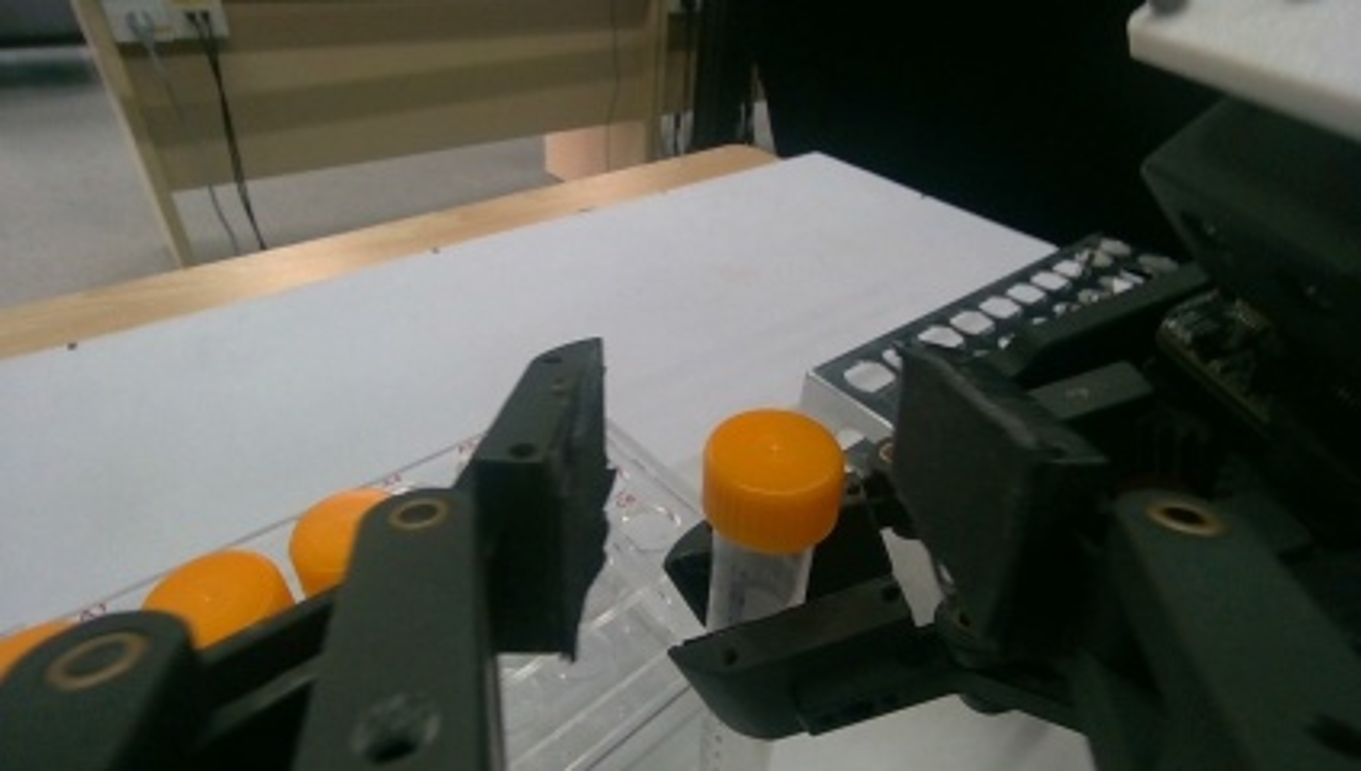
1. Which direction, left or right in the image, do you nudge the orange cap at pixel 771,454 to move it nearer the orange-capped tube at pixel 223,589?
Left
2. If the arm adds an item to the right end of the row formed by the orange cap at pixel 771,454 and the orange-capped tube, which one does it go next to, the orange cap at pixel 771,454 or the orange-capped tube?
The orange cap
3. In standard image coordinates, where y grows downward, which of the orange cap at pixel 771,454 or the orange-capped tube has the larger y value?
The orange-capped tube
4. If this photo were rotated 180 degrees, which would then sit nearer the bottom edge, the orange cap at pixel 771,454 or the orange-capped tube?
The orange cap
